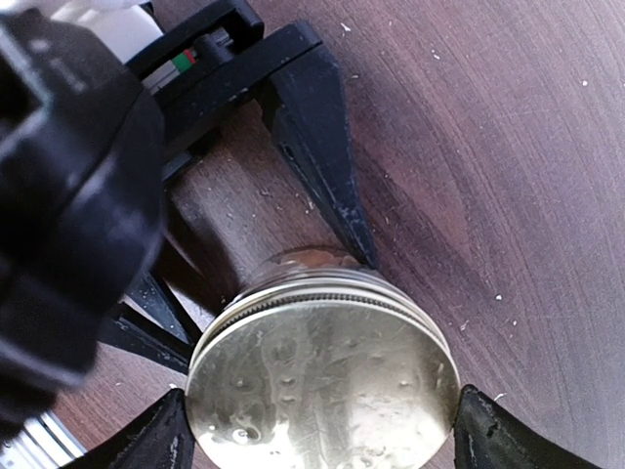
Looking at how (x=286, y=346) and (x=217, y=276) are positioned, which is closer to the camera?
(x=286, y=346)

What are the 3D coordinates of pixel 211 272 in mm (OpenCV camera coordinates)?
(-49, 18, 148)

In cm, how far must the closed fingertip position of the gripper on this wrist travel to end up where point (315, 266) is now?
4.7

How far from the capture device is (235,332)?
0.259ft

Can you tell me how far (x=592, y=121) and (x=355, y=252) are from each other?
18.4cm

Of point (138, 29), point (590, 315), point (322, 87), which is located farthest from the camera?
point (590, 315)

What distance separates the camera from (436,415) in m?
0.084

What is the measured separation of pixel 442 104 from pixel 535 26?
9.6 cm

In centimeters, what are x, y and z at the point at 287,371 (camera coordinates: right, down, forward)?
(-0.8, 3.6, 8.0)

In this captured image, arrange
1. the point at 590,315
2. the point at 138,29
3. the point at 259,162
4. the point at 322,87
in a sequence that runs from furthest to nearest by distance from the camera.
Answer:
the point at 590,315
the point at 259,162
the point at 322,87
the point at 138,29

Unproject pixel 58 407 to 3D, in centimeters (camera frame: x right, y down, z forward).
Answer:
(-17.0, 11.5, 14.9)

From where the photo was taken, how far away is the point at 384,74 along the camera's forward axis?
0.144 m

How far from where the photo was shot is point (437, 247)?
153 millimetres

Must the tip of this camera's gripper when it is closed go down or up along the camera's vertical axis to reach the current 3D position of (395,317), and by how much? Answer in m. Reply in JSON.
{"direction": "up", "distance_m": 0.034}

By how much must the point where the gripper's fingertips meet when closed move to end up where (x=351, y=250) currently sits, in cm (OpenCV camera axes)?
(1.1, -4.8, 2.8)

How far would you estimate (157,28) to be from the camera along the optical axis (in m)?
0.069

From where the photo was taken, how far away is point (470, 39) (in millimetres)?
144

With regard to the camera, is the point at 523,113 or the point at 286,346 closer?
the point at 286,346

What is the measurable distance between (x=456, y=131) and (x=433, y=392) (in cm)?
12.1

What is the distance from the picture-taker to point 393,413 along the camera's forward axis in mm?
83

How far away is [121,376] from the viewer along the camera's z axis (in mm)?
150

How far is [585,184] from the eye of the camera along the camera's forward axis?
156 millimetres

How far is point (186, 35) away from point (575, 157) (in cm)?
20.7

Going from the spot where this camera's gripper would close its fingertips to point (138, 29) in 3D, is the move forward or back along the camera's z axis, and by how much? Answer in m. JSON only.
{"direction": "back", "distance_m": 0.028}

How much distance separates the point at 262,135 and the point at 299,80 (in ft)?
0.210

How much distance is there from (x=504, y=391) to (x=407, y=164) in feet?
0.488
